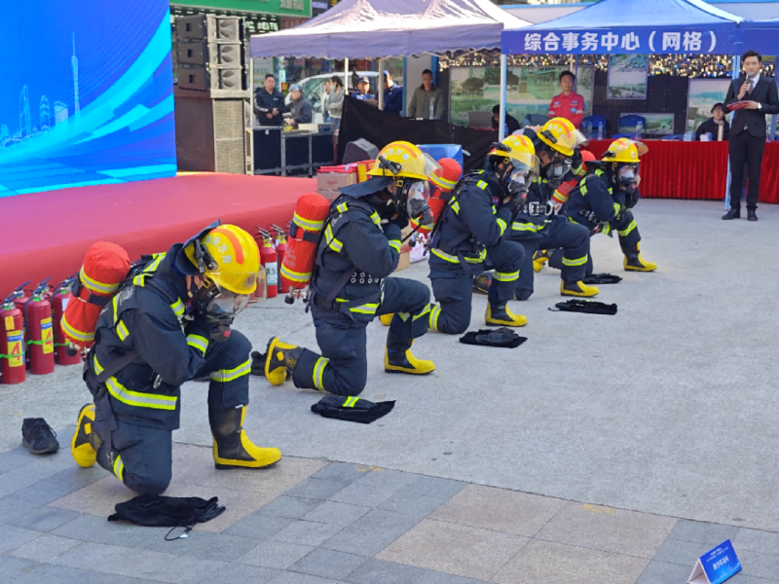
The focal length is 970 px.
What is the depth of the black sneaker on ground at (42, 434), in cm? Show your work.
Edge pixels: (22, 441), (58, 441)
Real span: about 20.0 cm
Span in pixels = 58 - 22 = 36 px
Distance from the camera = focal length * real span / span in pixels = 970 * 20.0 / 36 = 538.9 cm
